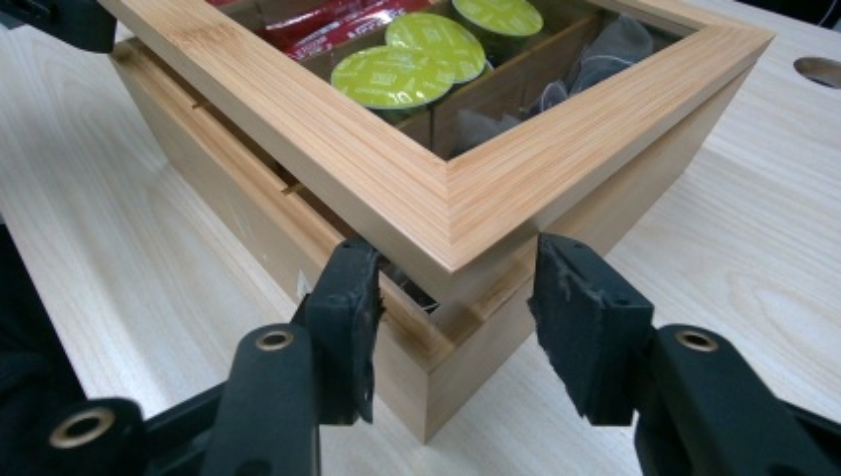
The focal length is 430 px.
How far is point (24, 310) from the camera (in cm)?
25.3
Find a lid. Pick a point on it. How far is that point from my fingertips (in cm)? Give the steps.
Where the fingertips would meet: pixel (453, 270), depth ≈ 11.2 cm
Lid: pixel (389, 76), depth ≈ 18.2 cm
Forward = object depth - fingertip depth = 18.2 - 11.2 = 7.0 cm
Right of the fingertips ≈ -2.1 cm
Down from the fingertips ≈ -7.7 cm
Straight-line distance = √(forward² + right² + down²) = √(7.0² + (-2.1)² + (-7.7)²) = 10.6 cm
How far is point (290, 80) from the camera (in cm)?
12.4
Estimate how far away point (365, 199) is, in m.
0.088
